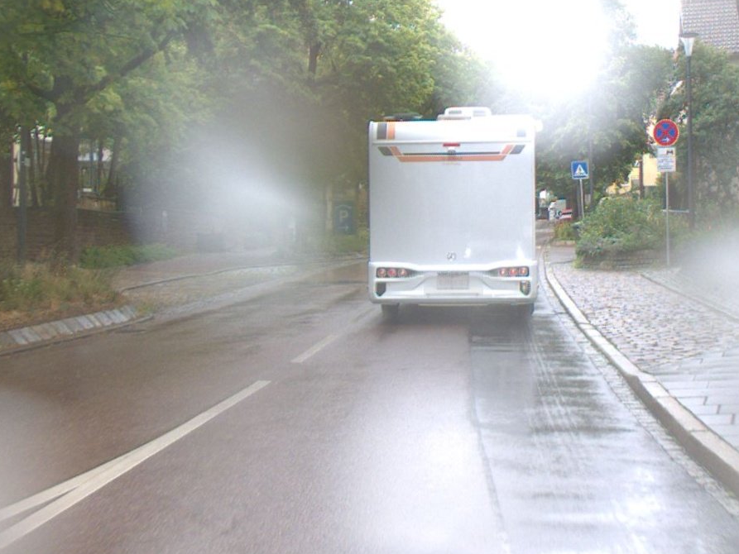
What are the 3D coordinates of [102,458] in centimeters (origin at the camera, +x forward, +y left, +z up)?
(804, 157, -102)

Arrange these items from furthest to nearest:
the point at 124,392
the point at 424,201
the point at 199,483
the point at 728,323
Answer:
1. the point at 424,201
2. the point at 728,323
3. the point at 124,392
4. the point at 199,483

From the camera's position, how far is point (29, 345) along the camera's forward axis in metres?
15.5

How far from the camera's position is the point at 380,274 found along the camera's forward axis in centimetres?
1727

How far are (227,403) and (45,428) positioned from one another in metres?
1.46

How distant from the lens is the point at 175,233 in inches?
1730

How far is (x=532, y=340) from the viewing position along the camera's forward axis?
56.3 feet

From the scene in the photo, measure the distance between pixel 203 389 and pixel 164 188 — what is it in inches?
1473

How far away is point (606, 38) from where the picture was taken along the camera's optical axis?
59.8 m

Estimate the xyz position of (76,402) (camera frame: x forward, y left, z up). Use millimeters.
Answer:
(10661, 2289, -929)

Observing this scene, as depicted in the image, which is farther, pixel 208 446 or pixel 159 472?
pixel 208 446

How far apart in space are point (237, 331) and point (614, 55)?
4318 centimetres

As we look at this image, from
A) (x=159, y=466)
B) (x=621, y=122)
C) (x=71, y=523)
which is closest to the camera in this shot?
(x=71, y=523)

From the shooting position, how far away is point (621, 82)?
2255 inches

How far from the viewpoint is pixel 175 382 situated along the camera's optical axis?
11.6 metres

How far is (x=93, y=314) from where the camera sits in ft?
58.6

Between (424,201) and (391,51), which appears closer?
(424,201)

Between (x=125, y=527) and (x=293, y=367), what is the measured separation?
6.21 meters

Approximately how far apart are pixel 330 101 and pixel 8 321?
96.6 feet

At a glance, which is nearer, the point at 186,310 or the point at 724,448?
the point at 724,448

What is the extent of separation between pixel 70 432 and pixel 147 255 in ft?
95.6

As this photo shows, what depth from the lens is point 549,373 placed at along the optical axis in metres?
17.2

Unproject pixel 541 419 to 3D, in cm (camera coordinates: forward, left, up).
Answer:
(1708, -220, -174)
